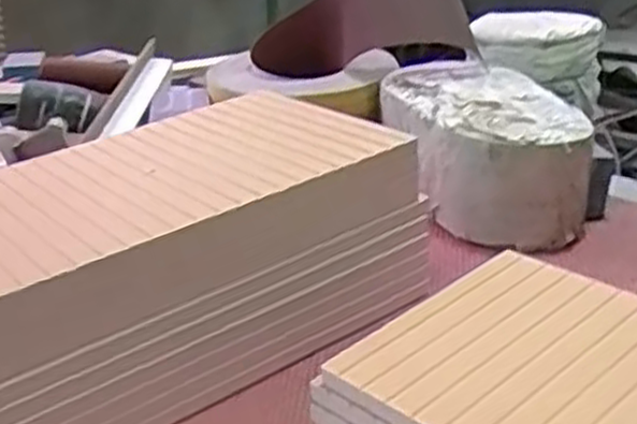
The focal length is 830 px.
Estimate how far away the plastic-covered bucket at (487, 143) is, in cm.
89.9
